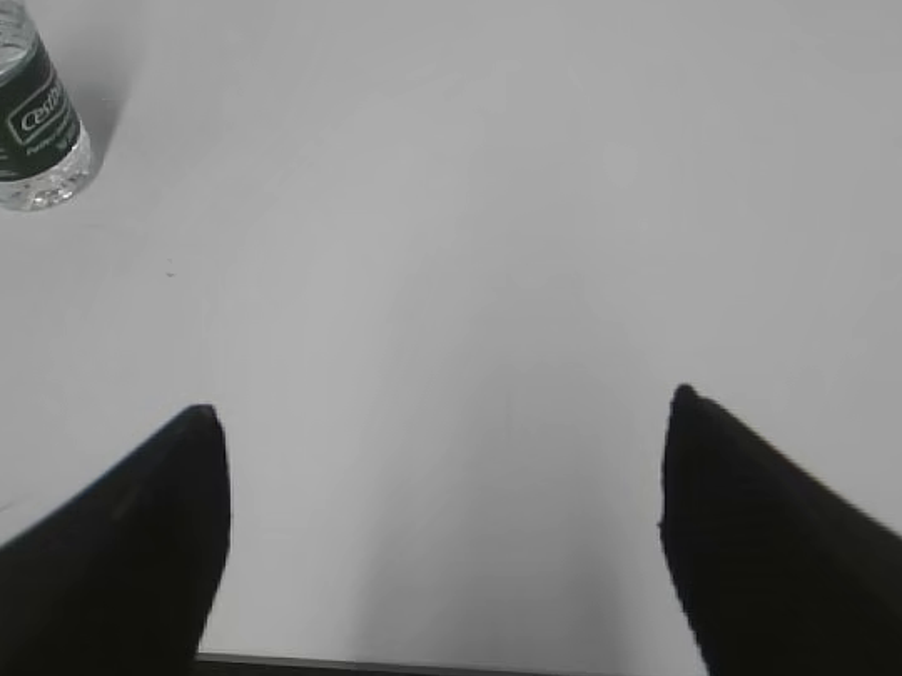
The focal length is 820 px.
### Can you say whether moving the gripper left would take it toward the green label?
Yes

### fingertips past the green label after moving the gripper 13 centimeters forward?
No

